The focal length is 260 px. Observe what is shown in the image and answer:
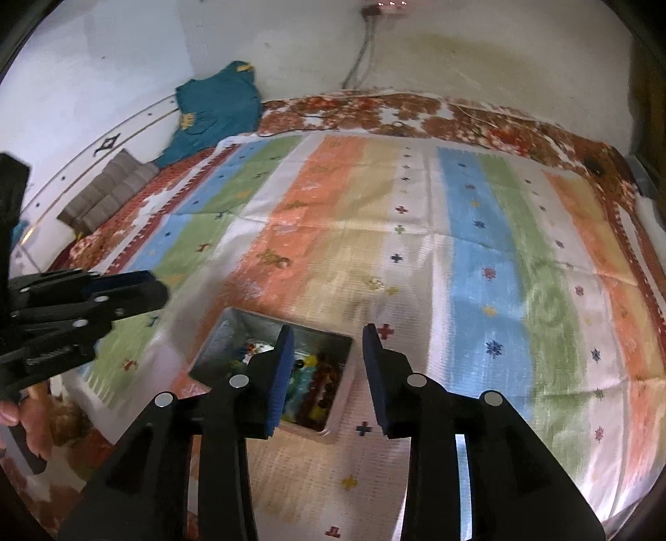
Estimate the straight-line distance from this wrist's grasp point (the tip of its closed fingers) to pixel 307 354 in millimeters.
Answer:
151

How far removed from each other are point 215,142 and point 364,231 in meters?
0.735

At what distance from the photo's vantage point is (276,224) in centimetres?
43.7

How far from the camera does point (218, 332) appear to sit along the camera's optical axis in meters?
0.241

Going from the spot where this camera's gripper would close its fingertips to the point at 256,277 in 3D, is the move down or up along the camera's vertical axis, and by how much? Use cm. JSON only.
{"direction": "up", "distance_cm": 2.8}

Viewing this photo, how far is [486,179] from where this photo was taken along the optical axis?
484 millimetres

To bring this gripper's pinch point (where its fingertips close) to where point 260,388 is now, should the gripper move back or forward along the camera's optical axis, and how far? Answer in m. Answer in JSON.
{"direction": "back", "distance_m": 0.053}

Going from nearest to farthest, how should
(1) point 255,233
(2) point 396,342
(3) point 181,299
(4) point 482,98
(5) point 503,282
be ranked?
(2) point 396,342 → (5) point 503,282 → (3) point 181,299 → (1) point 255,233 → (4) point 482,98

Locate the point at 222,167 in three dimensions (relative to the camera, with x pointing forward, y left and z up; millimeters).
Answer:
(645, 318, 300)

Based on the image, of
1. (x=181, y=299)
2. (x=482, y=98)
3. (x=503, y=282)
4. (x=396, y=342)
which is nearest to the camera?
(x=396, y=342)

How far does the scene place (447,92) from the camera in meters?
0.721

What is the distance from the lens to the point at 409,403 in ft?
0.237

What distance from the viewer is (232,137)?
2.563 ft

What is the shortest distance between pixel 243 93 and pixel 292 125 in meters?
0.366

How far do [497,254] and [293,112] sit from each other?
86.7 centimetres

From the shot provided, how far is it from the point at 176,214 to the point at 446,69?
39.58 inches

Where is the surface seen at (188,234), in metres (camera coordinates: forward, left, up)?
(0.452, 0.289, 0.075)

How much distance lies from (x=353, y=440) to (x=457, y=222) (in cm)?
36.2

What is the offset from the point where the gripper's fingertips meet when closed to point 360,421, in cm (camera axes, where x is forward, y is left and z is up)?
(8.9, -2.6, -10.8)

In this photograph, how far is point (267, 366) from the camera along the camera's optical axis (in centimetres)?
8.8

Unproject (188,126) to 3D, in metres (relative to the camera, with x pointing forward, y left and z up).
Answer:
(0.790, 0.582, 0.589)

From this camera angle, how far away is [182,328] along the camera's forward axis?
304 millimetres

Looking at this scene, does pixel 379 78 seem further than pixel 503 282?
Yes

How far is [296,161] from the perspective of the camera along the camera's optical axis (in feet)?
1.910

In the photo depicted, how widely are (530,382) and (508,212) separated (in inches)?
13.01

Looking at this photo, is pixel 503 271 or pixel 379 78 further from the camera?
pixel 379 78

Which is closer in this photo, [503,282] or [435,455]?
[435,455]
